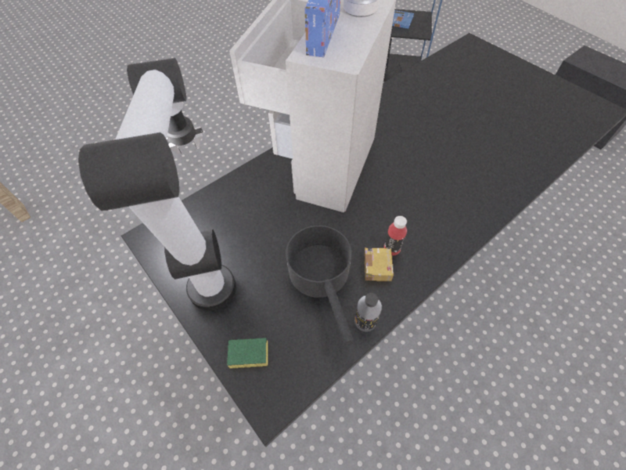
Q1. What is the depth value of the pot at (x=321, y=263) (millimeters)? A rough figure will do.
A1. 1068mm.

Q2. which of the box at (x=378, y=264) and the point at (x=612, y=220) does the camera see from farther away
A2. The point at (x=612, y=220).

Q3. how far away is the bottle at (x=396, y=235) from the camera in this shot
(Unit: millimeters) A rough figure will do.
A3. 1005mm.

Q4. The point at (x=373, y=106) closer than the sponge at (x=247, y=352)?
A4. No.

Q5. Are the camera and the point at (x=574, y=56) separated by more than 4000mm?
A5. No.

